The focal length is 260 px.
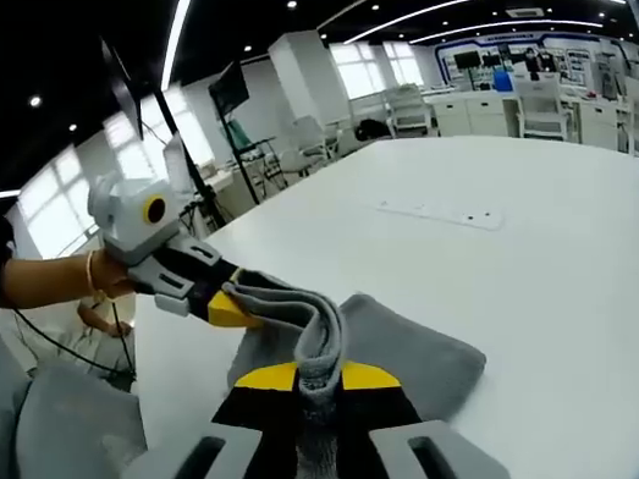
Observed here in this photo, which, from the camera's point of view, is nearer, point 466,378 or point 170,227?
point 466,378

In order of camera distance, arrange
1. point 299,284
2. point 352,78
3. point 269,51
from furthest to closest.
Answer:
point 352,78, point 269,51, point 299,284

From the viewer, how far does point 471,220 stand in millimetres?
387

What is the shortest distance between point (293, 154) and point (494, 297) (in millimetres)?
3455

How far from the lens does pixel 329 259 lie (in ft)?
1.441

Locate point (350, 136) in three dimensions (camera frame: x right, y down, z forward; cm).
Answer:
(36.8, -122.6, 289.7)

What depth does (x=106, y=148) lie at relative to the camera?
3321 millimetres

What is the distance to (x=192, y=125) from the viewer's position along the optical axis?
4.187m

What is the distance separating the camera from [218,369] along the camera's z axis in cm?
29.7

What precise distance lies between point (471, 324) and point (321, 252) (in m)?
0.292

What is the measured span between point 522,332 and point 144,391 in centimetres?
51.1

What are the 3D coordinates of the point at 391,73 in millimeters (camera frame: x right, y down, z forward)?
(1919, -4349, 5614)

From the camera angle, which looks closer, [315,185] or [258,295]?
[258,295]

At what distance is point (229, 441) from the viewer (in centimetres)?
4.7

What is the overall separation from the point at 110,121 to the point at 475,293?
17.935 feet

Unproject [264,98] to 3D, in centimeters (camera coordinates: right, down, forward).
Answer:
(-107.5, -284.3, 457.3)

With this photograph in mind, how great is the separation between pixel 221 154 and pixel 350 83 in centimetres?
320.8

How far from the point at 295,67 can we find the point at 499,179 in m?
4.531

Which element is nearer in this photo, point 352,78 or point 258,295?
point 258,295

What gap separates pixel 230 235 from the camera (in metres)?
0.739

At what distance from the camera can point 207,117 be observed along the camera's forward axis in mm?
4309

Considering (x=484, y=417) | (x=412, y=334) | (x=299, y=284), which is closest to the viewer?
(x=484, y=417)

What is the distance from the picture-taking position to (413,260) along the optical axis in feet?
1.179
